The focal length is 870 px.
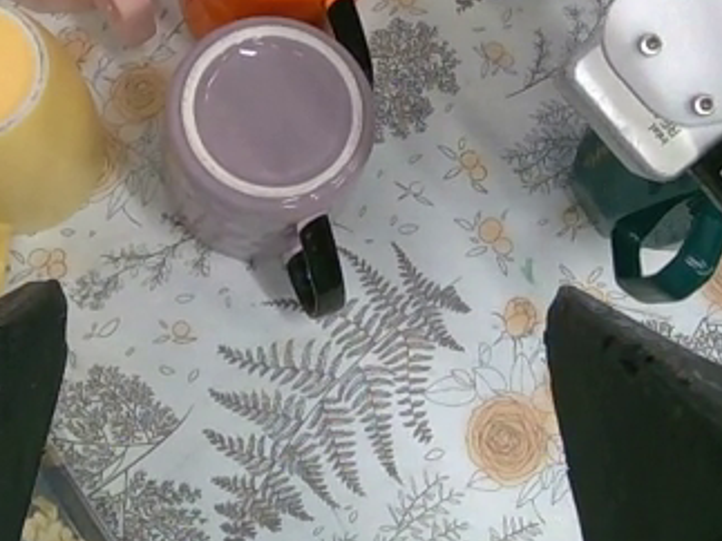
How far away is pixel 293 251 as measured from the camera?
0.38m

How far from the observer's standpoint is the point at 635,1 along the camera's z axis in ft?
0.71

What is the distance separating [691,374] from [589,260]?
34.4cm

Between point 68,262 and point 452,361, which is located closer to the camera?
point 68,262

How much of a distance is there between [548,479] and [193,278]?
190 mm

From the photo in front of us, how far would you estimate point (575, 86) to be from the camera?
225mm

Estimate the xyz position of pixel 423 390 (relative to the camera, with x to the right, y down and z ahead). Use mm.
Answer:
(29, 55, 415)

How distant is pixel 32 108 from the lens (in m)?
0.30

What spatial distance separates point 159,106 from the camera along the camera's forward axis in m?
0.41

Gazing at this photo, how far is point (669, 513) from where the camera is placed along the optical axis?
0.337ft

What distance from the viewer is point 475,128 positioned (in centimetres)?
43.9

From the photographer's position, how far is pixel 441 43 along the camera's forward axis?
1.453ft

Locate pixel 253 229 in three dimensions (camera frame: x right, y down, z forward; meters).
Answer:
(-0.043, -0.017, 0.345)

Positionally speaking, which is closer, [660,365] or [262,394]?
[660,365]

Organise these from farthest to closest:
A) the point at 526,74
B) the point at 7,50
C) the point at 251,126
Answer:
1. the point at 526,74
2. the point at 251,126
3. the point at 7,50

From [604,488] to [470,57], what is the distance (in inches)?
13.82

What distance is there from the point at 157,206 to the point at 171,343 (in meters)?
0.06

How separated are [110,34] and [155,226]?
0.10 m

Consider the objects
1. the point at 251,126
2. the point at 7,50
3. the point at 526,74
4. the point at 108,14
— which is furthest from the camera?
the point at 526,74

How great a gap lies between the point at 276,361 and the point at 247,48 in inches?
5.74

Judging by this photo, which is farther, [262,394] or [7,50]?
[262,394]

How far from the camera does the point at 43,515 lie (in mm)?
370

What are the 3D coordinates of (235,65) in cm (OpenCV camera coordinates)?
(-4.9, -8.0, 33.2)
